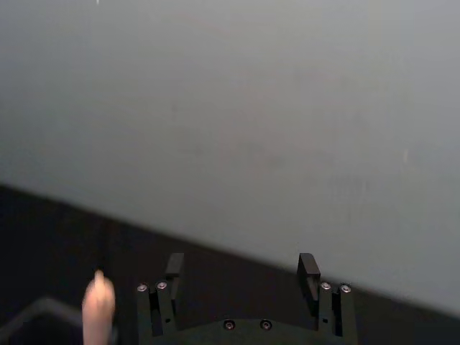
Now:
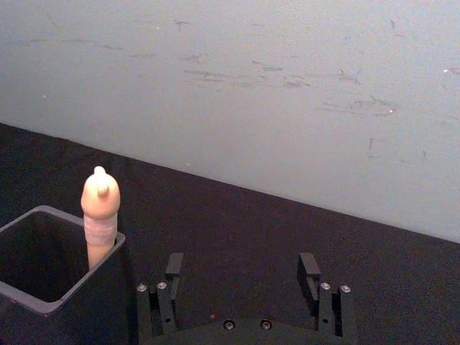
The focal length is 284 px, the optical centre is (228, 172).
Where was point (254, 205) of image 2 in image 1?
[244, 272]
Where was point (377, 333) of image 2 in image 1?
out of view
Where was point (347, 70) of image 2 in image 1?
[326, 150]
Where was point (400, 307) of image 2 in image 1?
out of view
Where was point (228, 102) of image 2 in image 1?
[220, 173]
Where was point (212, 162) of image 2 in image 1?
[205, 227]
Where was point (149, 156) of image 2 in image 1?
[145, 219]
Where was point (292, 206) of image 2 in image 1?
[281, 272]
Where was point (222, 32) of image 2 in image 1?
[214, 114]
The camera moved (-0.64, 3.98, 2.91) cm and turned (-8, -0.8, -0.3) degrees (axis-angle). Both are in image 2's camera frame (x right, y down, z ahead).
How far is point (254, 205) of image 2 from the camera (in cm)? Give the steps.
Same point in image 1: (244, 272)
Lens distortion: small
Without the rotation = (244, 272) rotated by (8, 0.8, 0.3) degrees = (247, 229)
Disparity in y = 229 − 205 = 24 px
Pixels from centre = 229 − 172 = 57 px
Depth = (focal length × move down − pixels from centre × move ahead) / disparity = (284 × 3.98 − 57 × 2.91) / 24 = (1130.32 − 165.87) / 24 = 964.45 / 24 = 40.2 cm
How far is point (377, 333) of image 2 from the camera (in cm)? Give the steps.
Same point in image 1: out of view, so can't triangulate
Depth ≈ 25.7 cm
